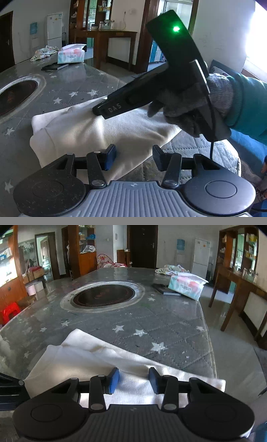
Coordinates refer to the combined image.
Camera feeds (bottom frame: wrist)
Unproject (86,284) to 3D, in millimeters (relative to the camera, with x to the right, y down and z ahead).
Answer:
(-226, -269, 523)

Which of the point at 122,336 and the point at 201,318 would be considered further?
the point at 201,318

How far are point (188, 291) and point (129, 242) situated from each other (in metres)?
4.379

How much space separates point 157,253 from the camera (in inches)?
131.95

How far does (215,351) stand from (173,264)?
349.2 centimetres

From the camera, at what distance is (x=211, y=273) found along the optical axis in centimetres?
293.1

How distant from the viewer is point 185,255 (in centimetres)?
297.9

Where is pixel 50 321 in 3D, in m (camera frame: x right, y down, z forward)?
(-0.229, -0.052, 0.285)

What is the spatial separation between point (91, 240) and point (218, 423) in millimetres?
4183

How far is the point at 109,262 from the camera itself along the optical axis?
306.1 centimetres

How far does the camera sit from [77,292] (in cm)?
45.0

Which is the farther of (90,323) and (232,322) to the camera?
(232,322)

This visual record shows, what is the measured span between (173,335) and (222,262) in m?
4.137

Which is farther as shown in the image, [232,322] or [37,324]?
[232,322]

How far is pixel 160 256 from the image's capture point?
11.036 ft

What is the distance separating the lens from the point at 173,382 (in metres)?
0.082

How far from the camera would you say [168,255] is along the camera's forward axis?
324.3 centimetres
